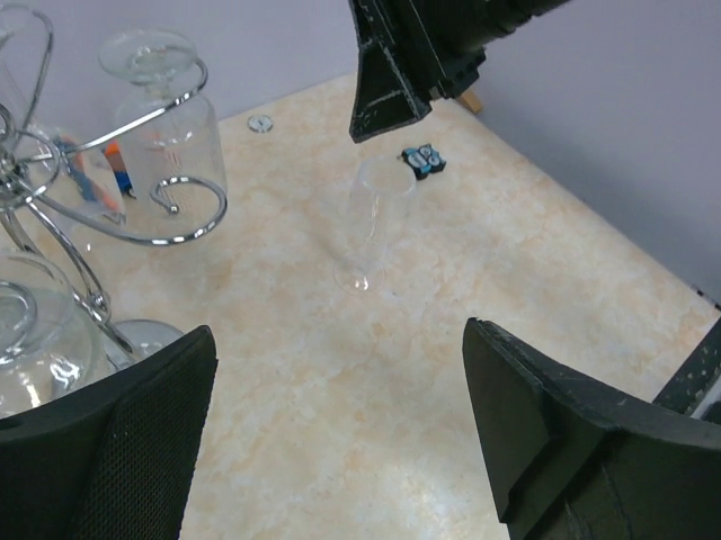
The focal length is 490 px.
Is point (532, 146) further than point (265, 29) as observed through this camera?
Yes

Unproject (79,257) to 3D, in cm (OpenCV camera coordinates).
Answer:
(-16.5, -0.8, 27.9)

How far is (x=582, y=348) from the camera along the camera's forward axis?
63.6 centimetres

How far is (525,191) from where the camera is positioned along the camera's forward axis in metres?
0.79

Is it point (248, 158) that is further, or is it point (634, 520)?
point (248, 158)

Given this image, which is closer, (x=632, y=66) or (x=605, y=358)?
(x=605, y=358)

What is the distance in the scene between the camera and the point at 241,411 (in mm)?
516

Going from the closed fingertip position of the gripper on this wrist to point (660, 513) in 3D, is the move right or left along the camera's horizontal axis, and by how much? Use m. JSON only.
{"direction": "right", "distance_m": 0.042}

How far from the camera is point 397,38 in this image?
328 mm

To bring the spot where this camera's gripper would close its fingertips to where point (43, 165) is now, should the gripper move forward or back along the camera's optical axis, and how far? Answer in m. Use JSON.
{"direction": "forward", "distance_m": 0.112}

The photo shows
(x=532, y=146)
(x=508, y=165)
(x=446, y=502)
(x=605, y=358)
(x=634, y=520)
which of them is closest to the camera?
(x=634, y=520)

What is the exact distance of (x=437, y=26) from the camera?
0.32 meters

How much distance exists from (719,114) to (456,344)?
471mm

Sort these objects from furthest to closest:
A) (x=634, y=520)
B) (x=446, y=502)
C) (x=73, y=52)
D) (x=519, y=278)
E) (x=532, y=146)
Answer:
(x=532, y=146)
(x=519, y=278)
(x=73, y=52)
(x=446, y=502)
(x=634, y=520)

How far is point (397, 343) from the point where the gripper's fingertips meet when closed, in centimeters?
45.1

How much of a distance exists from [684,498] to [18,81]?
0.67m

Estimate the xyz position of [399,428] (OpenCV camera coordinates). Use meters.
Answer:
(0.042, 0.173, 0.534)

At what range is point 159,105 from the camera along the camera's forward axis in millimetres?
274

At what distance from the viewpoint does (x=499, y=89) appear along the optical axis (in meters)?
0.89

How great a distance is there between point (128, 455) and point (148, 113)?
24.0 centimetres

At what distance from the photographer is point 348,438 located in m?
0.52

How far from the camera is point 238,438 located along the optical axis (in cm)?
49.9

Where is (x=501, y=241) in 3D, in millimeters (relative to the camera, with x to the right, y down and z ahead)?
(206, -42, 718)

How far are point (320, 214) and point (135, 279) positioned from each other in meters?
0.26

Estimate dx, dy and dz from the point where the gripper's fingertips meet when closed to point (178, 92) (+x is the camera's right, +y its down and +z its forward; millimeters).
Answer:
(-101, -122, 129)

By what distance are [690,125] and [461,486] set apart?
1.917 feet

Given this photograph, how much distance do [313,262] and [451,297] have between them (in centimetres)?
18.7
